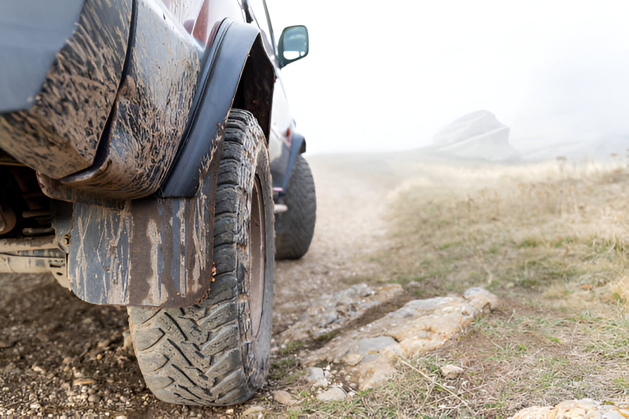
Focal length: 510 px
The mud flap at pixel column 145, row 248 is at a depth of 109.9 cm.
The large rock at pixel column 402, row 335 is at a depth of 176.9 cm.
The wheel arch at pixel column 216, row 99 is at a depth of 116.5 cm.
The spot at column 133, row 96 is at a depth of 89.5 cm.
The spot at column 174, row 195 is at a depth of 108.9 cm.
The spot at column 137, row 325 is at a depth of 121.9 cm.
